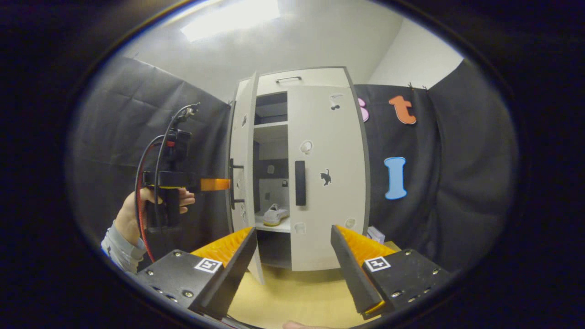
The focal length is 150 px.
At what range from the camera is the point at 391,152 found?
2.696 feet

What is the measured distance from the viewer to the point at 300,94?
48.5 centimetres

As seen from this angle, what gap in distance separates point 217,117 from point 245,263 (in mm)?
1106

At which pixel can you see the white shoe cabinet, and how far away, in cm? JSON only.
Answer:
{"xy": [297, 84], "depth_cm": 53.8}

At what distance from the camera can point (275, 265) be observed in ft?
1.545

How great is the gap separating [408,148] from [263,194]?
1.019 meters

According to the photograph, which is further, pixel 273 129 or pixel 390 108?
pixel 390 108

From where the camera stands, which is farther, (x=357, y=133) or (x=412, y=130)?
(x=412, y=130)

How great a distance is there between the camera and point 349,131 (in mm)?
448

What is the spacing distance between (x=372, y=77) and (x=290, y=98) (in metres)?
2.365

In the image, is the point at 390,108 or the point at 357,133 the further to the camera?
the point at 390,108

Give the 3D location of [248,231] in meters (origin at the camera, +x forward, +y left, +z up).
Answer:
(0.131, 0.046, -0.074)

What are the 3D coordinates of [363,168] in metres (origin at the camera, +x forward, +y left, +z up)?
(0.430, -0.221, -0.002)

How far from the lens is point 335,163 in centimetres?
44.3

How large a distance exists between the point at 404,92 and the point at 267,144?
1.182 meters

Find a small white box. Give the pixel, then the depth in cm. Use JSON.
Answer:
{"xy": [375, 234], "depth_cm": 54.1}

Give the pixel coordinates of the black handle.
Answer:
(231, 190)

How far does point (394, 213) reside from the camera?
0.796m

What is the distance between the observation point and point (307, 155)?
454mm

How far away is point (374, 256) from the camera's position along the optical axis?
7.6cm
